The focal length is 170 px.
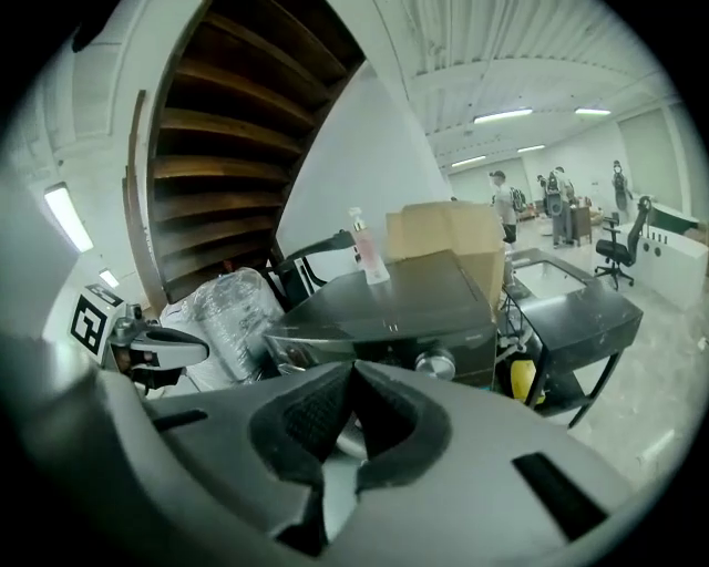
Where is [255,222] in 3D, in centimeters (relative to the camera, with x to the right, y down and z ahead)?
(-99.5, -60.6, 150.0)

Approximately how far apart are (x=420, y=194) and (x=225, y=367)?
1647 millimetres

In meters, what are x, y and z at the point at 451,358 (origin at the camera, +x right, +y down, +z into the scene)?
(0.148, 0.116, 0.218)

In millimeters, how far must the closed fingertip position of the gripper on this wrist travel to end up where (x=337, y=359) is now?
237

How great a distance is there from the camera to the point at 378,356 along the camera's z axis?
0.896ft

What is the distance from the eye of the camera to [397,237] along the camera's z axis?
77.2cm

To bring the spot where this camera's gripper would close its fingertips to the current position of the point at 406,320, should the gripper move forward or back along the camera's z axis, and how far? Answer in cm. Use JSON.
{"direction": "forward", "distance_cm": 18.2}

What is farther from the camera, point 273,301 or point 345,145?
point 345,145

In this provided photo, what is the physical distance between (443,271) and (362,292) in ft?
0.820

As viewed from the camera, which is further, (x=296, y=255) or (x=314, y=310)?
(x=296, y=255)

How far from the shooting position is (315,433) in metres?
0.066

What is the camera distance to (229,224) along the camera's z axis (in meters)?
1.254

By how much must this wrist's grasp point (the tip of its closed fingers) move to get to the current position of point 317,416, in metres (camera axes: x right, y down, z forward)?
(-0.011, 0.014, -0.039)

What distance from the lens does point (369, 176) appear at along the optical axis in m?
1.258

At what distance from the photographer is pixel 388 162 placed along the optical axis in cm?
116.6

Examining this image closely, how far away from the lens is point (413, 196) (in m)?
1.236

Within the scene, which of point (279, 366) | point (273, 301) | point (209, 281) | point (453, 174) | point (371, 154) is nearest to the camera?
point (279, 366)

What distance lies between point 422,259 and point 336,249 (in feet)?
1.988

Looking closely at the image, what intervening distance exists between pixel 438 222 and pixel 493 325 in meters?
0.658

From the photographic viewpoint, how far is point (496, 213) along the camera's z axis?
60.7 centimetres

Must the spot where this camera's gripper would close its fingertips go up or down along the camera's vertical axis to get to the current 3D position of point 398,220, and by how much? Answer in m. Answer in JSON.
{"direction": "up", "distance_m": 0.358}

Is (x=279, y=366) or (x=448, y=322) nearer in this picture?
(x=448, y=322)

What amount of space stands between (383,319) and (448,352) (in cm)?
13.4

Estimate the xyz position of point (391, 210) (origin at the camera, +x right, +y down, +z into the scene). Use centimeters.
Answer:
(32.6, -60.3, 134.0)

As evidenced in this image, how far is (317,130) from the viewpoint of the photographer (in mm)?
1145

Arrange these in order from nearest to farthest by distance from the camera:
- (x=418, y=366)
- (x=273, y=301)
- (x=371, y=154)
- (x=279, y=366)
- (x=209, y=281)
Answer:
1. (x=418, y=366)
2. (x=279, y=366)
3. (x=209, y=281)
4. (x=273, y=301)
5. (x=371, y=154)

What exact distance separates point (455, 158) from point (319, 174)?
180.17 inches
